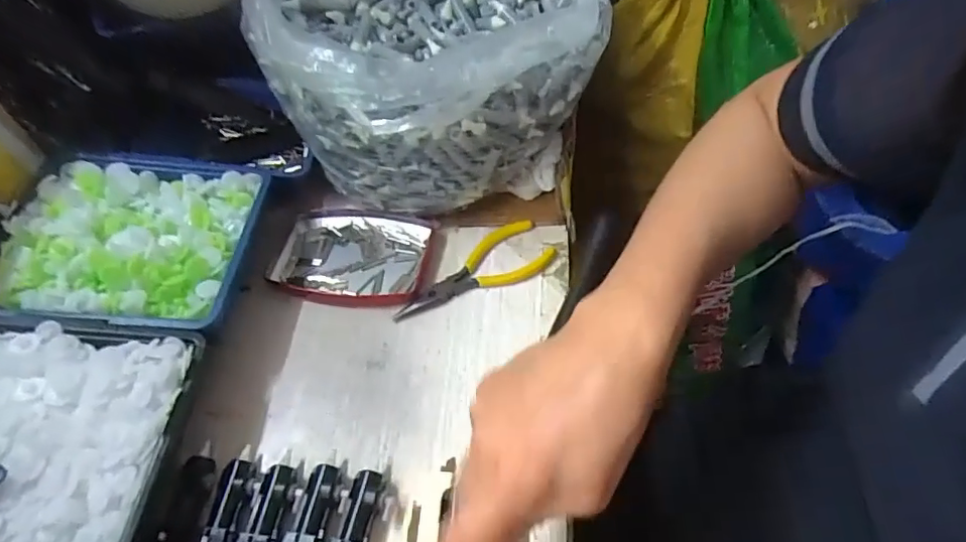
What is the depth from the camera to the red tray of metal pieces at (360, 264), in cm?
44.8
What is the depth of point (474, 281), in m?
0.43
